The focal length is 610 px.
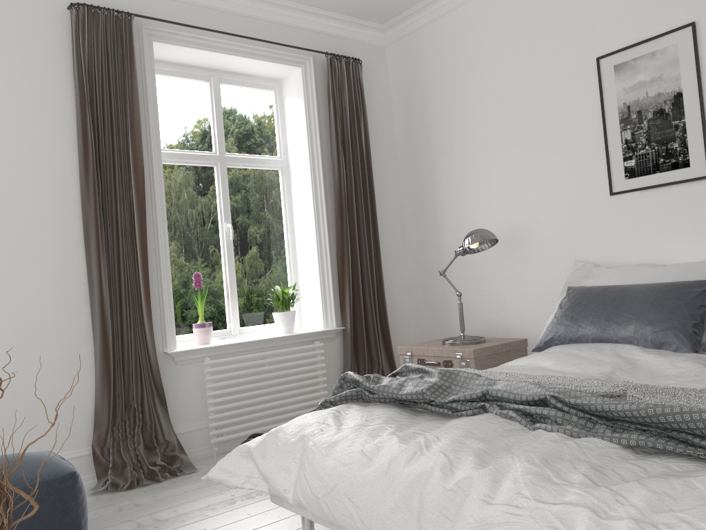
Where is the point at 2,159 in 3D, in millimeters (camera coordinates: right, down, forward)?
(-1858, -557, 3241)

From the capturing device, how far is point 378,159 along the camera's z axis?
4872 millimetres

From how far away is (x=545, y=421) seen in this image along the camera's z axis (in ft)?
5.91

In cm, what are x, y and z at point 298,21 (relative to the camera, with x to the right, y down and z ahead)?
(-40, -178, 447)

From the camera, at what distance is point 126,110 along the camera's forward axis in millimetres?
3589

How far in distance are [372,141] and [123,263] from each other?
7.27 feet

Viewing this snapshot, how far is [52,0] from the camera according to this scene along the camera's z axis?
345 centimetres

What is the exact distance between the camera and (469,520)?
1.41 metres

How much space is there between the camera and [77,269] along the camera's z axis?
3.43 meters

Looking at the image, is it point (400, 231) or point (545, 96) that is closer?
point (545, 96)

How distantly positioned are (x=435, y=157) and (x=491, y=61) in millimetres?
805

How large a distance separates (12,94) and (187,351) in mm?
1713

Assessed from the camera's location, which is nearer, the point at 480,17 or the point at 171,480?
the point at 171,480

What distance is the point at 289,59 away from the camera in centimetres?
444

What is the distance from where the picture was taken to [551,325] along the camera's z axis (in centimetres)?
315

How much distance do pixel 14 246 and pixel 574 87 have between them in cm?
332

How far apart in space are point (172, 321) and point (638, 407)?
287 cm

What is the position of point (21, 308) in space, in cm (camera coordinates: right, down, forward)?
(-176, 23, 324)

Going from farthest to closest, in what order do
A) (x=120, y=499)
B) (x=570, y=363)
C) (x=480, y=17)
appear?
(x=480, y=17) → (x=120, y=499) → (x=570, y=363)

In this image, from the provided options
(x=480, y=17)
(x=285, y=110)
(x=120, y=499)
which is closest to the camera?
(x=120, y=499)

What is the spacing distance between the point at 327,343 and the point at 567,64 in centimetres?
243

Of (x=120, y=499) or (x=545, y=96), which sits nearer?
(x=120, y=499)

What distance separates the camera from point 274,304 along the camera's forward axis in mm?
4357
